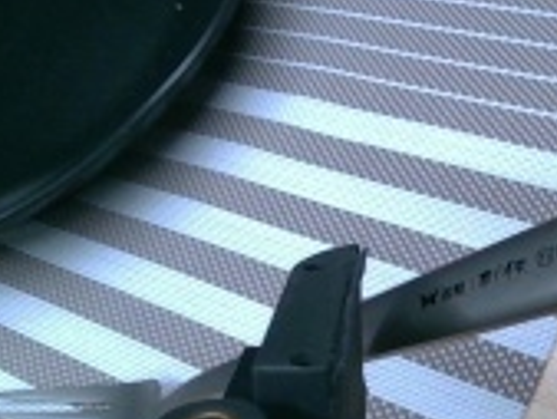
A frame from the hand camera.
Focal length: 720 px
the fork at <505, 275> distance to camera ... 87mm
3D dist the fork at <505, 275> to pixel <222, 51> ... 191mm
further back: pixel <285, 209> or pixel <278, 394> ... pixel <285, 209>
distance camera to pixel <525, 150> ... 189mm
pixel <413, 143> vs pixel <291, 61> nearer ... pixel <413, 143>
